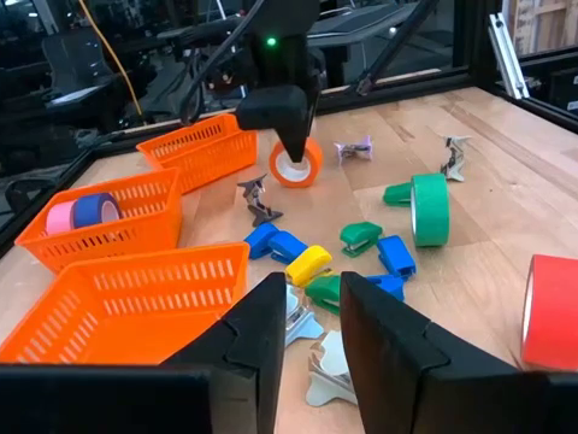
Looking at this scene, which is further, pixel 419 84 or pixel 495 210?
pixel 419 84

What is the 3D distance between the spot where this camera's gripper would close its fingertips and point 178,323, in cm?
23.3

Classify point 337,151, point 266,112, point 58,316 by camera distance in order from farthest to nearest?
1. point 337,151
2. point 266,112
3. point 58,316

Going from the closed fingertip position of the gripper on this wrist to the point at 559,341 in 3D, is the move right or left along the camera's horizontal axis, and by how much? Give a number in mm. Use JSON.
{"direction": "right", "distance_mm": 138}

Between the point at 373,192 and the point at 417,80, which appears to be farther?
the point at 417,80

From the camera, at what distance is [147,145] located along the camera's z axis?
56.9 centimetres

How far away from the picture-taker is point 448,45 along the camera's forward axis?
30.05 inches

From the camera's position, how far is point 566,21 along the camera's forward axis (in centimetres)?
294.2

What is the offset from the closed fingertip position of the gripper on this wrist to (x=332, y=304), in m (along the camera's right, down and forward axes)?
(0.028, 0.047, 0.192)

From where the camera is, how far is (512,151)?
0.48 meters

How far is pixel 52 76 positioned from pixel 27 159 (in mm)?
782

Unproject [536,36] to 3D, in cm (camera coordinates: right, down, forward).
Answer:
(185.7, -135.2, 298.5)

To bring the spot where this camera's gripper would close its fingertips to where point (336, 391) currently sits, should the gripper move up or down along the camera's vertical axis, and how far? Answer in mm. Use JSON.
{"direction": "down", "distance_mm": 87}

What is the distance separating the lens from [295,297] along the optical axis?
295 mm

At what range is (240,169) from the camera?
0.57 metres

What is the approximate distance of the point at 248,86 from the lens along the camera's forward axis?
0.40 meters

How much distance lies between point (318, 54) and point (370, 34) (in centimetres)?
79.7

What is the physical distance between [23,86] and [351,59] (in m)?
1.93

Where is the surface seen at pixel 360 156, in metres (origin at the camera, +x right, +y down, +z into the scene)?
(0.099, -0.084, 0.546)

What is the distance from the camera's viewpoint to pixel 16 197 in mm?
601

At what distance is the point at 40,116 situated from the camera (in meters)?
2.05

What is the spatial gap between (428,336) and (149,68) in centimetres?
304.2

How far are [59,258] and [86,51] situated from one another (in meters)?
2.52

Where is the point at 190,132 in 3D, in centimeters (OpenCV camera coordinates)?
(-15.2, -13.1, 59.8)

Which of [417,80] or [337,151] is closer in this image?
[337,151]

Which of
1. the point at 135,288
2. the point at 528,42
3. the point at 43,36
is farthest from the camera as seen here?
the point at 528,42

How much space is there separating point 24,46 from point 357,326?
3383 millimetres
